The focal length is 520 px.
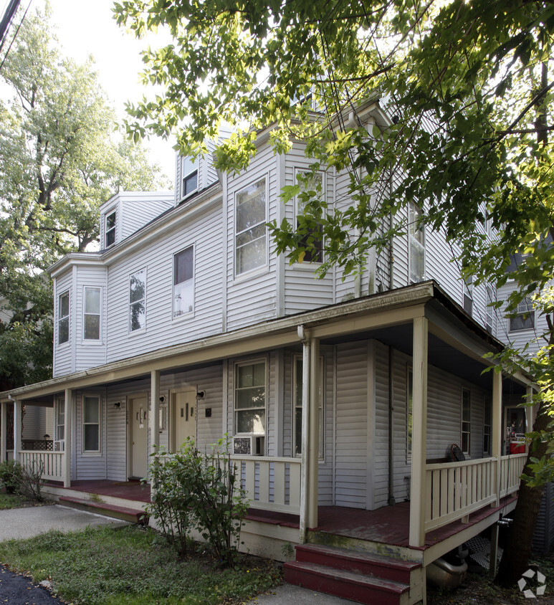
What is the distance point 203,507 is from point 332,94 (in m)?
5.40

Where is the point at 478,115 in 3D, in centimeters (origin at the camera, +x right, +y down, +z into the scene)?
(195, -181, 507)

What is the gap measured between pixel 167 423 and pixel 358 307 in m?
7.25

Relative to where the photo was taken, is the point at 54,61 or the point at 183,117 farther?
the point at 54,61

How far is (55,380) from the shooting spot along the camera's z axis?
13.3m

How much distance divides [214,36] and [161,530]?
289 inches

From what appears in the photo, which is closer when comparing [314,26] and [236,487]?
[314,26]

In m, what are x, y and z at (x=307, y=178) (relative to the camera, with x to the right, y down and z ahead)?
(0.36, -1.45, 6.10)

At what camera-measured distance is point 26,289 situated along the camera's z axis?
20.3 metres

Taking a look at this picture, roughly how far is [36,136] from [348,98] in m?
21.6

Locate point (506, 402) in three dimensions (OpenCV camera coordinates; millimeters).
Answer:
(6919, 3016, 15805)

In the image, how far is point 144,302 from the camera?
1366 cm

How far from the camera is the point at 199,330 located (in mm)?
11406

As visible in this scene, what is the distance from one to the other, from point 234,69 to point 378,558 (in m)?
6.04

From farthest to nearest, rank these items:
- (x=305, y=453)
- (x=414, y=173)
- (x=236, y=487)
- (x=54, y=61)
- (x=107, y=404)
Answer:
(x=54, y=61) → (x=107, y=404) → (x=236, y=487) → (x=305, y=453) → (x=414, y=173)

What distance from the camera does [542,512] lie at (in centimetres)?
1132

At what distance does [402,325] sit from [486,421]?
31.6 feet

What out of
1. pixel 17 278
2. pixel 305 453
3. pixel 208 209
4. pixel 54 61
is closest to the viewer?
pixel 305 453

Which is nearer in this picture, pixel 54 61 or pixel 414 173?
pixel 414 173

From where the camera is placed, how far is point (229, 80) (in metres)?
6.87

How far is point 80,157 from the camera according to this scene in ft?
79.0

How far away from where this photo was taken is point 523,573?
825 centimetres

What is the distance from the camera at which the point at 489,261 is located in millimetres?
6422
